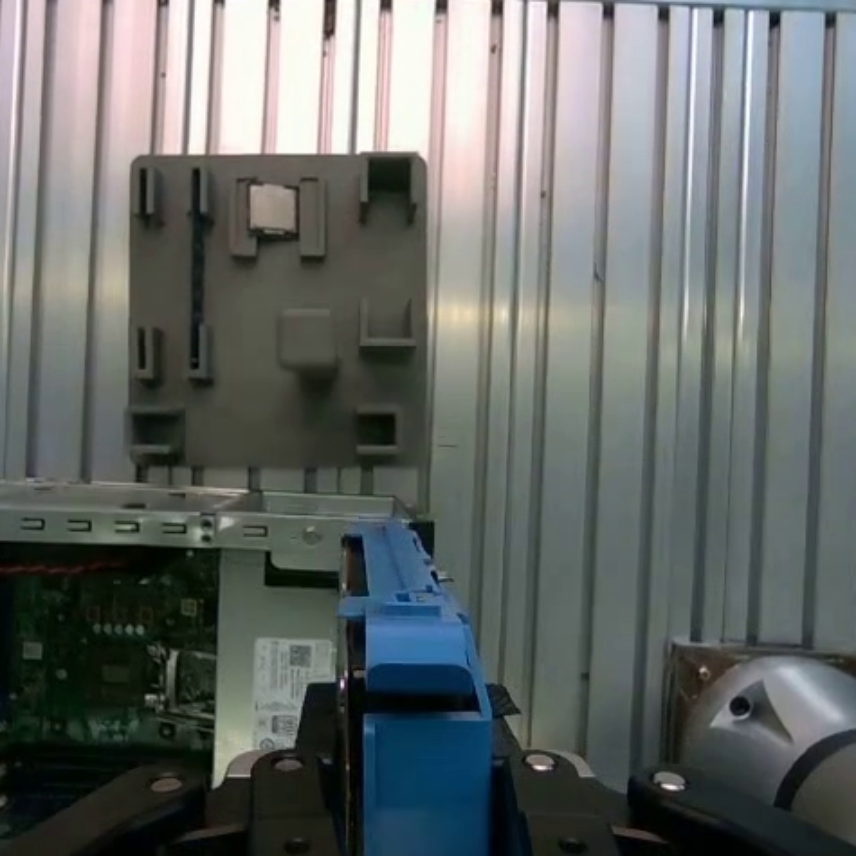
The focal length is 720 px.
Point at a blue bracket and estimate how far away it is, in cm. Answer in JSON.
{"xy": [428, 707], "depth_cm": 12.4}
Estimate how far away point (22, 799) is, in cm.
47.4
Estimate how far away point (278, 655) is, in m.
0.346
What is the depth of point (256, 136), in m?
0.506
